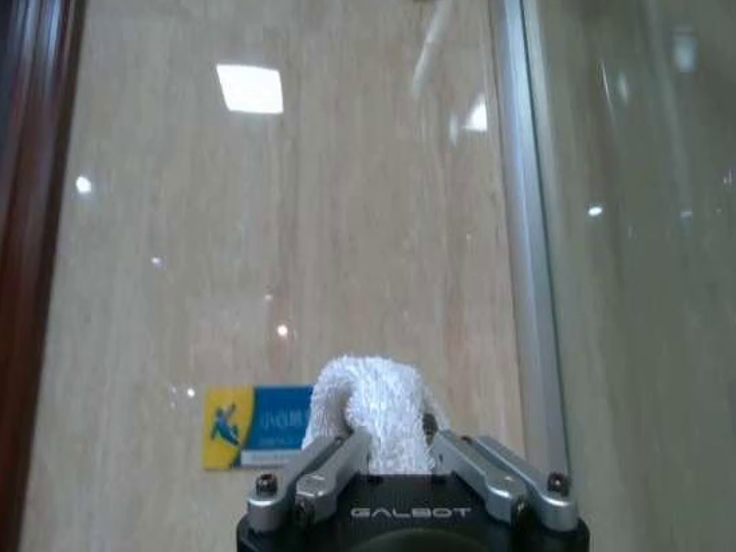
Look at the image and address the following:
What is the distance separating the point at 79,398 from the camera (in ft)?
1.37

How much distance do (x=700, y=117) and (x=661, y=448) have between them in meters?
0.34

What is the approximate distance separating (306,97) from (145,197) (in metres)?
0.19

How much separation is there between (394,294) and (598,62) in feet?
1.12

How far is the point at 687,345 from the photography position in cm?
50.9

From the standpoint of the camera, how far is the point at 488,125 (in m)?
0.54

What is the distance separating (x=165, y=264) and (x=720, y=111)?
715 millimetres

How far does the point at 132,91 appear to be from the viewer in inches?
19.20

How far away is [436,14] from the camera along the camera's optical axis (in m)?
0.56

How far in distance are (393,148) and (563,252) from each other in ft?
0.70

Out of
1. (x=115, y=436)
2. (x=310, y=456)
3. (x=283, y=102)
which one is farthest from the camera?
(x=283, y=102)

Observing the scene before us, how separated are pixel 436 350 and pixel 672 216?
1.105ft

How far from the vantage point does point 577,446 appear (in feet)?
1.46

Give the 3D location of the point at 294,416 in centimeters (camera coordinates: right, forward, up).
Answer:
(-7.4, 43.9, -10.6)

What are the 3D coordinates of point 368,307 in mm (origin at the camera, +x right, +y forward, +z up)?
(0, 474, -26)

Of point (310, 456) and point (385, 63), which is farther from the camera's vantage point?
point (385, 63)

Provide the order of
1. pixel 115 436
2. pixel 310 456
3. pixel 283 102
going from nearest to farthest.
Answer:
pixel 310 456 < pixel 115 436 < pixel 283 102

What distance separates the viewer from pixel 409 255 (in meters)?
0.49

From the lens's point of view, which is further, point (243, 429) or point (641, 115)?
point (641, 115)

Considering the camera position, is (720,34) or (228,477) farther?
(720,34)

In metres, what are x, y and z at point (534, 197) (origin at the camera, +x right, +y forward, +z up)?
(0.190, 0.503, 0.067)

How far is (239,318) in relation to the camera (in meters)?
0.45

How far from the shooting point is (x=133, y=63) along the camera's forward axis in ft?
1.62
